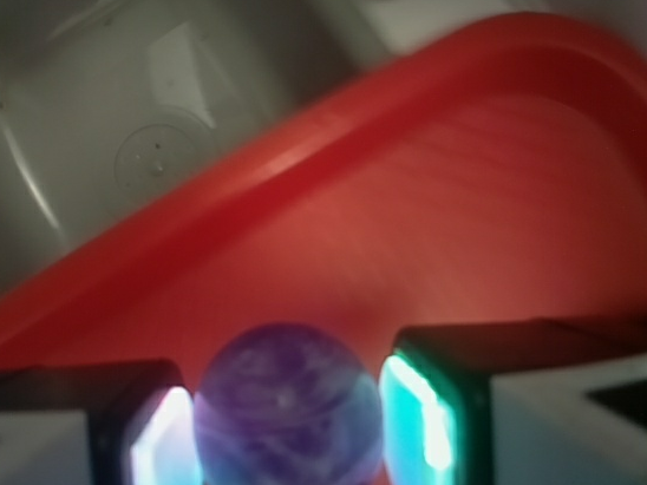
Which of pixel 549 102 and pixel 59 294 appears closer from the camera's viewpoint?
pixel 59 294

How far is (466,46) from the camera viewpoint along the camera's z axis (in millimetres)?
101

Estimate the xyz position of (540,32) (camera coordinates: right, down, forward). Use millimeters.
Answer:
(58, -56, 103)

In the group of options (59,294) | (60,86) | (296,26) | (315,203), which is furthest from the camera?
(60,86)

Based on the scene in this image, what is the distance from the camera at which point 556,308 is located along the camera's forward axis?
111 millimetres

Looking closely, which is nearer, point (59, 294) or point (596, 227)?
point (59, 294)

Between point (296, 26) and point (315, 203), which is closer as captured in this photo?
point (315, 203)

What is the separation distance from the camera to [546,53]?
0.342ft

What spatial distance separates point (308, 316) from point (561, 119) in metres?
0.093

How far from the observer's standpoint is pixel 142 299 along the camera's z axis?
10.1 cm

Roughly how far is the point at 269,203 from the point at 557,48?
0.087 metres

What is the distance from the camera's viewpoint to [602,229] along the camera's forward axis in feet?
0.374

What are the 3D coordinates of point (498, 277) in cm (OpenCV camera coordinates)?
(4.9, 1.0, 11.1)

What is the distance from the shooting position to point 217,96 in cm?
17.3

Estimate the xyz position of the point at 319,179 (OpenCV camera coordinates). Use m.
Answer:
(-0.001, -0.017, 0.106)

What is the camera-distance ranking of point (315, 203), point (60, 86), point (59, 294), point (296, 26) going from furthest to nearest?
point (60, 86) > point (296, 26) > point (315, 203) > point (59, 294)

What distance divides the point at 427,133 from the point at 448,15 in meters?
0.045

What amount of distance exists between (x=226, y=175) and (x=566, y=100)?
99mm

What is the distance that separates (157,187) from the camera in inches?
6.73

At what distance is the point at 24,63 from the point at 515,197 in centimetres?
21.7

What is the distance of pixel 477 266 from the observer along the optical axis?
0.363 feet

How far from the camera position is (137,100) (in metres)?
0.172

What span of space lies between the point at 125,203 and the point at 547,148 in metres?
0.164
